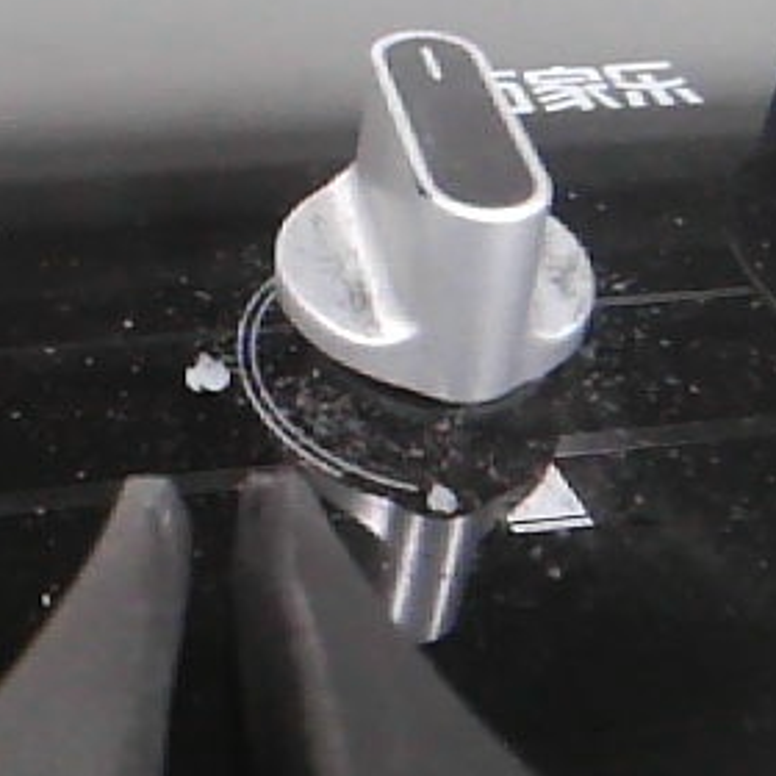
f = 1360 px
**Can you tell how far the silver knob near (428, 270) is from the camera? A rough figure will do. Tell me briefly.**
From where the picture was taken, the silver knob near (428, 270) is about 16 centimeters away.

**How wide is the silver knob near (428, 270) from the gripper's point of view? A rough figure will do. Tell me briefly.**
The span of the silver knob near (428, 270) from edge to edge is 4 centimeters.

